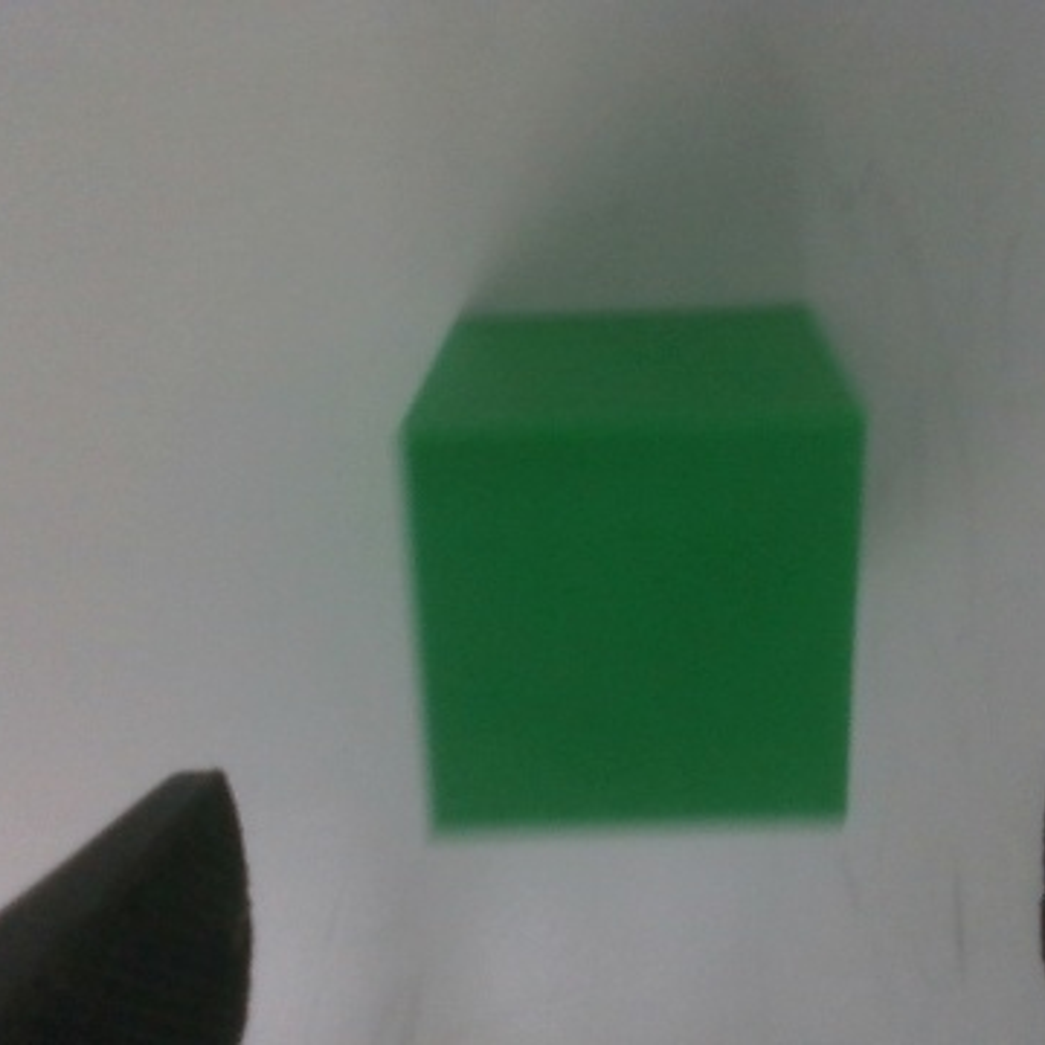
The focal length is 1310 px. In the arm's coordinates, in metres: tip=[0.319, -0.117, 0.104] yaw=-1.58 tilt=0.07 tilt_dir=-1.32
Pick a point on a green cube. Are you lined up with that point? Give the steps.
Green cube: pixel (637, 567)
Spot straight below the gripper: (633, 728)
Offset right in the image ~ 0.001 m
Offset up in the image ~ 0.019 m
Image right, in the arm's axes = (cos(yaw), sin(yaw)) = (cos(-1.58), sin(-1.58)) = (-0.009, -1.000)
Image up, in the arm's axes = (-sin(yaw), cos(yaw)) = (1.000, -0.009)
Move = offset right * image right + offset up * image up = 0.001 * (-0.009, -1.000) + 0.019 * (1.000, -0.009) = (0.019, -0.001) m
New position = tip + move = (0.319, -0.117) + (0.019, -0.001) = (0.338, -0.118) m
Distance to move = sqrt(0.019**2 + (-0.001)**2) = 0.019 m
Lined up (within 0.02 m)? 0.019 < 0.02, so yes
